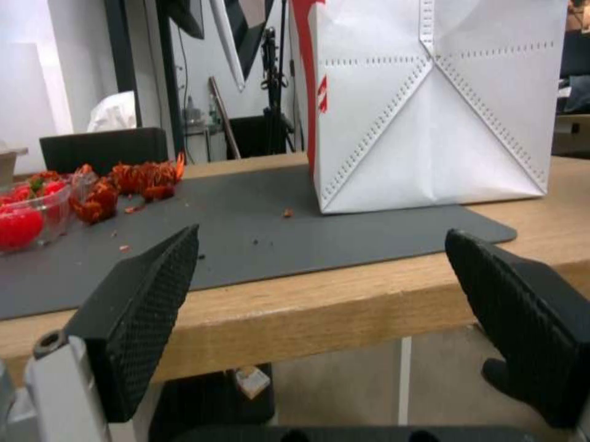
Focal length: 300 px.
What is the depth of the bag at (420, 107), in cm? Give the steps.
Real size: about 19.8 cm
Edges: (315, 107), (555, 107)
Size in pixels = 555 - 315 = 240 px
Distance = focal length * real size / size in pixels = 300 * 19.8 / 240 = 24.8 cm
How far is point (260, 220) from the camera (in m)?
0.280
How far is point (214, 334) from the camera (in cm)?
14.7
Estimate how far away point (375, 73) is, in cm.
24.5
